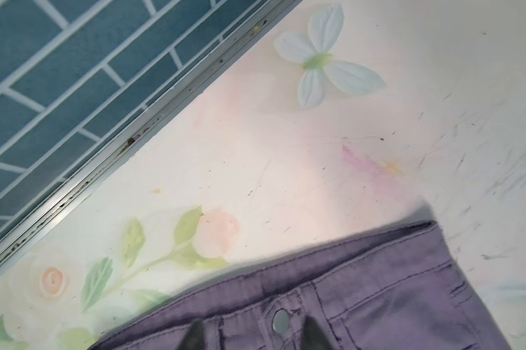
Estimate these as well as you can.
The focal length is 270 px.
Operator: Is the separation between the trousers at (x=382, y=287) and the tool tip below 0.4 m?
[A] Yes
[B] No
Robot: [A] Yes
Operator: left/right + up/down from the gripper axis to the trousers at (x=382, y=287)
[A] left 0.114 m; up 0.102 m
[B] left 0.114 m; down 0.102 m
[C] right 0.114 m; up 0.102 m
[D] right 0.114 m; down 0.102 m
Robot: [D] right 0.114 m; down 0.102 m
